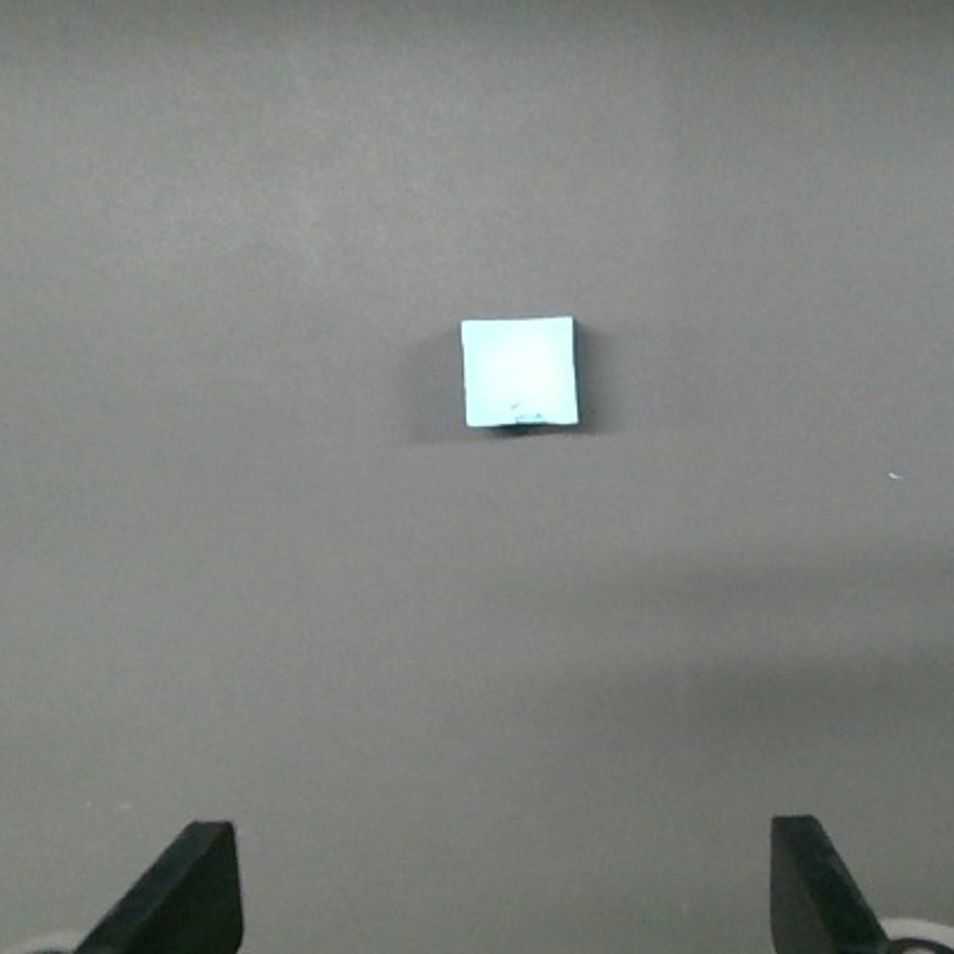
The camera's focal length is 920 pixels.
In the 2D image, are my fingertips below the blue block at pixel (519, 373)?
Yes.
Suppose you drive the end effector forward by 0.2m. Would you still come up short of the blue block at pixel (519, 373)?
Yes.
